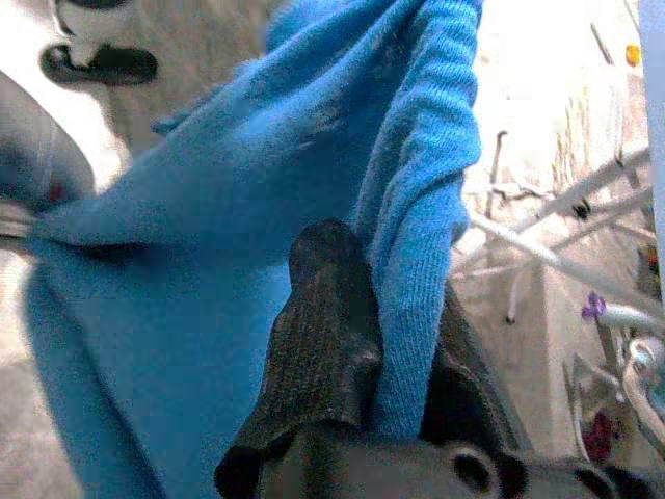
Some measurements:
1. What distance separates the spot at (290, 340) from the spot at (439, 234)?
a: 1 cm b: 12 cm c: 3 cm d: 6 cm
c
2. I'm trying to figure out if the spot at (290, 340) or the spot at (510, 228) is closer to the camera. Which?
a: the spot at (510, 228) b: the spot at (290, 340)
b
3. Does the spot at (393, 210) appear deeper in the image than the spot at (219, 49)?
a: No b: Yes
a
